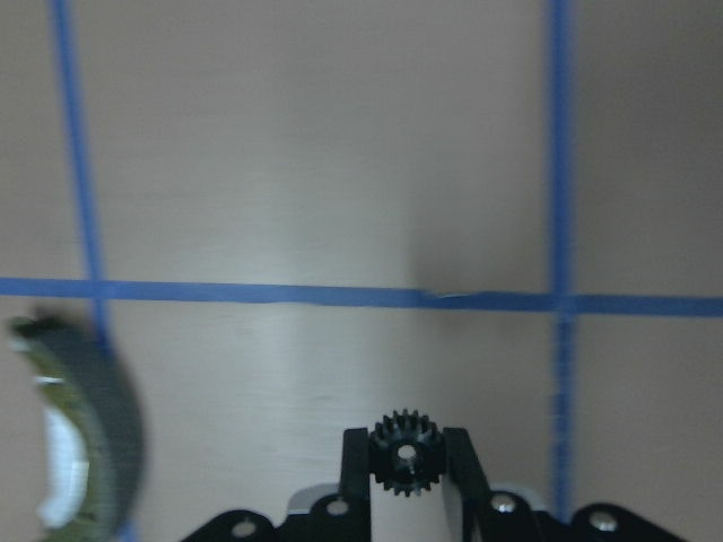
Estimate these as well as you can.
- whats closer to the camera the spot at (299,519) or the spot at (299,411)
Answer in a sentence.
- Comparing the spot at (299,519) with the spot at (299,411), the nearer to the camera is the spot at (299,519).
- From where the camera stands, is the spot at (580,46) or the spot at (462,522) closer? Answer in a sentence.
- For the spot at (580,46) versus the spot at (462,522), closer to the camera is the spot at (462,522).
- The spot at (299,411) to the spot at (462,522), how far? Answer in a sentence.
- Between the spot at (299,411) and the spot at (462,522), the distance is 17.5cm.
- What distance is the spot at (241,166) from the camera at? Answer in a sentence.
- The camera's distance to the spot at (241,166) comes out to 25.9cm.
